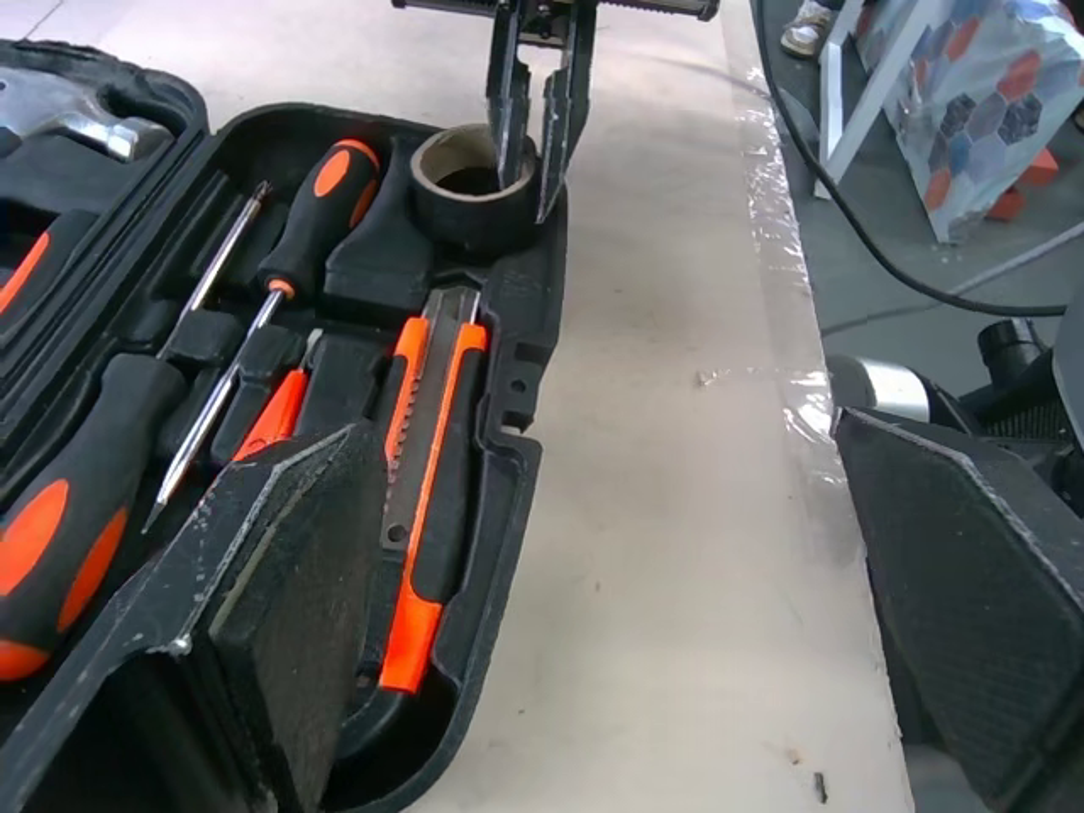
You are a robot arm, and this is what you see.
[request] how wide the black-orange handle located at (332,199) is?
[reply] 22 mm.
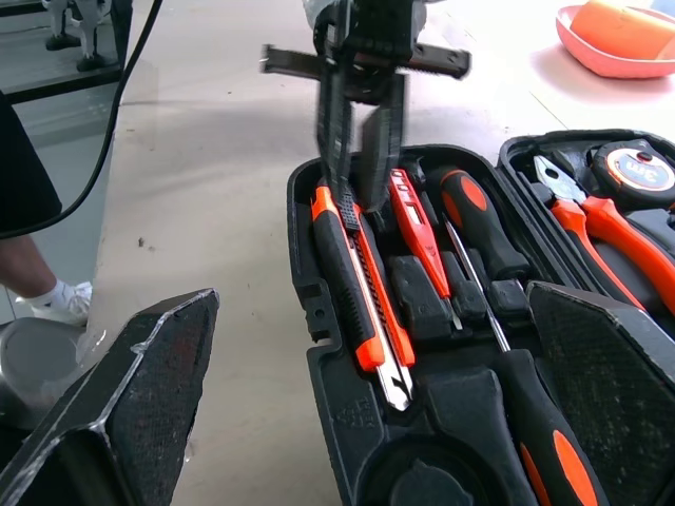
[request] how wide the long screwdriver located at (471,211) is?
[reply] 22 mm.
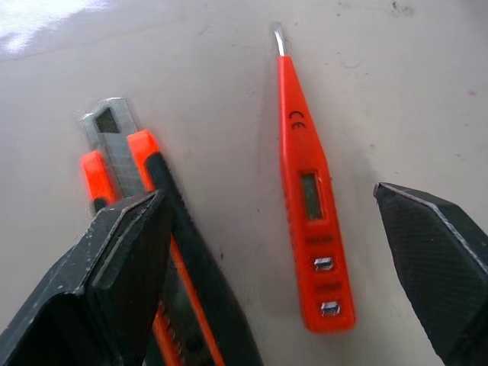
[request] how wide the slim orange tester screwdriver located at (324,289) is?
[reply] 16 mm.
